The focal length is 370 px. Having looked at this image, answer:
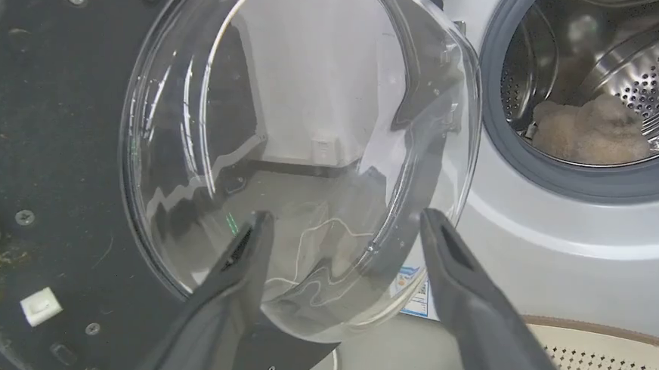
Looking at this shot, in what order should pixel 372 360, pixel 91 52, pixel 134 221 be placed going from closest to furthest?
pixel 91 52, pixel 134 221, pixel 372 360

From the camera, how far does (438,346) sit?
0.668 meters

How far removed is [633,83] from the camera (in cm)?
68.2

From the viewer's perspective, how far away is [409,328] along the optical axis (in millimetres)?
716

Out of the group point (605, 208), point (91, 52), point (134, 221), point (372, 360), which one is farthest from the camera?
point (372, 360)

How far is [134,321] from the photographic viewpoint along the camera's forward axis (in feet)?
0.764

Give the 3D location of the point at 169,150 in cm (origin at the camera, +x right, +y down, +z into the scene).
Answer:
(-9.1, -1.9, 21.6)

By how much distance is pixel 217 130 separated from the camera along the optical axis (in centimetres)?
22.5

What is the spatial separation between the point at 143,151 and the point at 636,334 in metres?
0.626

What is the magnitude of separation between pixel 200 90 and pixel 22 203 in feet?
0.338

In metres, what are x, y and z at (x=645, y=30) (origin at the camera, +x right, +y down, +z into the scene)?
(0.596, -0.294, 0.650)

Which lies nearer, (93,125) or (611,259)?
(93,125)

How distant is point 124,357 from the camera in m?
0.234

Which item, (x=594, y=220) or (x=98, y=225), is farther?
(x=594, y=220)

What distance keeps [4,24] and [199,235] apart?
0.449ft

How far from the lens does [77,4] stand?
7.01 inches

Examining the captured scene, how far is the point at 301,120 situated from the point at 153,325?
16.6 centimetres

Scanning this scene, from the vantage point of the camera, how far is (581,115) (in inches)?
24.76

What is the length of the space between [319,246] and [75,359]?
0.162 meters

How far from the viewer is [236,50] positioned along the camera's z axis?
0.223m

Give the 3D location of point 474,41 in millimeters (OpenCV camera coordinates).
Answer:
(182, -180, 456)

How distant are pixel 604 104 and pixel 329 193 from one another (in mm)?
538

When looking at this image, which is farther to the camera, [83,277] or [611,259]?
[611,259]
